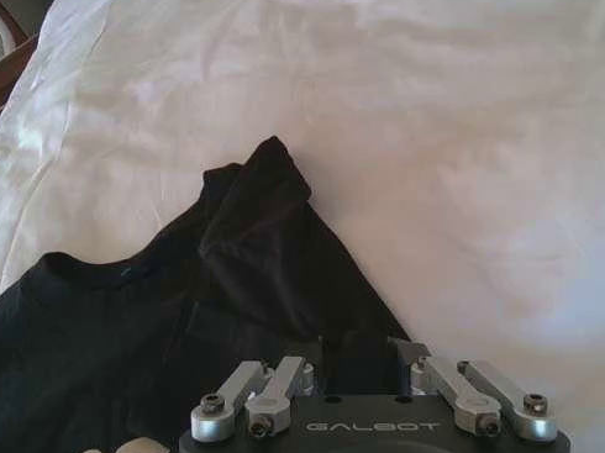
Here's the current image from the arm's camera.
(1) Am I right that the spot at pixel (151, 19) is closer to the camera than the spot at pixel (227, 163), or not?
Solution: no
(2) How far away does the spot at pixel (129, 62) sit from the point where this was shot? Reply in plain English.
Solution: Its depth is about 68.6 centimeters.
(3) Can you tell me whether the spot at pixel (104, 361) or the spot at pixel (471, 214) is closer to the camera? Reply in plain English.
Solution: The spot at pixel (471, 214) is closer to the camera.
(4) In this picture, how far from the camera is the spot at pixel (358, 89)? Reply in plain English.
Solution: It's about 38.7 centimeters away.
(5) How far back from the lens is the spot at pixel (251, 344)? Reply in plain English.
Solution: Roughly 26.7 centimeters.
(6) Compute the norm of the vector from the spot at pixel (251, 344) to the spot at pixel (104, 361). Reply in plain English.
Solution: roughly 11.9 centimeters
